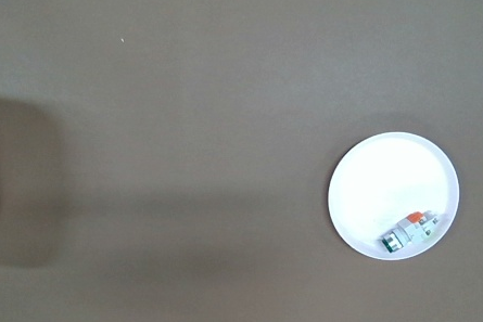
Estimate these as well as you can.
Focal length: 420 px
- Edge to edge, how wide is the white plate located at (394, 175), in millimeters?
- About 184 mm
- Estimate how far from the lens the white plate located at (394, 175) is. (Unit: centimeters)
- About 61 cm
